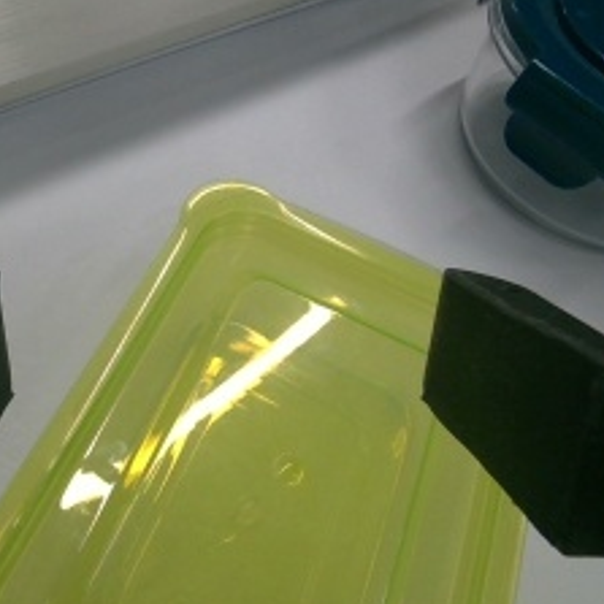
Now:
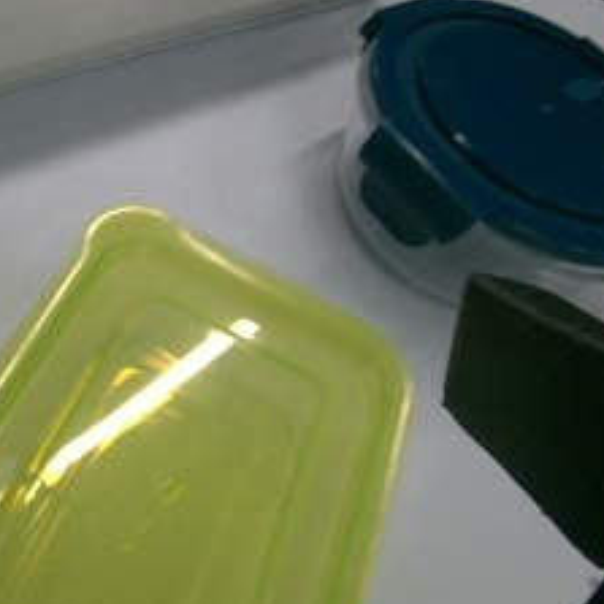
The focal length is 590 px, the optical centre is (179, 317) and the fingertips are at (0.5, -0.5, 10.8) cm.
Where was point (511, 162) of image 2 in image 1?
out of view
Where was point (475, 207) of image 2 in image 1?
out of view
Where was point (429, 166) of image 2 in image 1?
[589, 98]
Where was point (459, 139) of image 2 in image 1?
out of view
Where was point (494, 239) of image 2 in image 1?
out of view
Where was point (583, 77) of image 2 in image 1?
out of view
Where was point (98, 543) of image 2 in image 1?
[208, 532]
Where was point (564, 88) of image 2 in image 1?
out of view
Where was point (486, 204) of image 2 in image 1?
out of view
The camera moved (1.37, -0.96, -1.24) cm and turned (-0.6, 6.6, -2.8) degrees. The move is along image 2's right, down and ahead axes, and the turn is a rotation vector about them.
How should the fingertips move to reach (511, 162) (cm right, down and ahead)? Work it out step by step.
Match in image 1: out of view, so can't triangulate
Depth ≈ 21.3 cm
Right of the camera ≈ 12.1 cm
Down from the camera ≈ -5.7 cm
Offset = (right, down, depth) - fingertips = (12.1, -5.7, 21.3) - (0.5, -0.5, 10.8) = (11.6, -5.2, 10.5) cm
Between the fingers? no
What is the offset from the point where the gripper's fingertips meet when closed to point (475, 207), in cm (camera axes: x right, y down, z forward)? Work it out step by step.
Match in image 1: out of view, so can't triangulate
Depth ≈ 19.9 cm
Right of the camera = (x - centre x) × depth / focal length = (475 - 179) × 19.9 / 590 = 10.0 cm
Down from the camera = (y - centre y) × depth / focal length = (207 - 317) × 19.9 / 590 = -3.7 cm
Offset = (right, down, depth) - fingertips = (10.0, -3.7, 19.9) - (0.5, -0.5, 10.8) = (9.5, -3.2, 9.1) cm
Between the fingers? no
